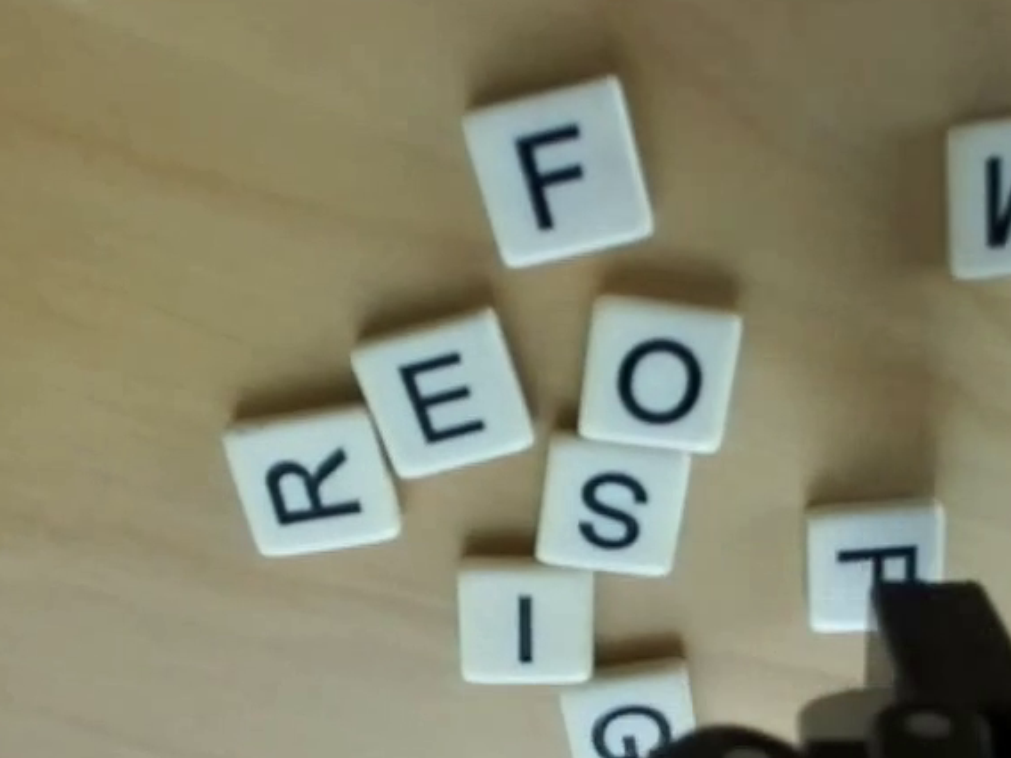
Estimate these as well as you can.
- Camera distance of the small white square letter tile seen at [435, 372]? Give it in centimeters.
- About 16.5 centimeters
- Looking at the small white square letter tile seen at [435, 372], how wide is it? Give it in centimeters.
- About 1.9 centimeters
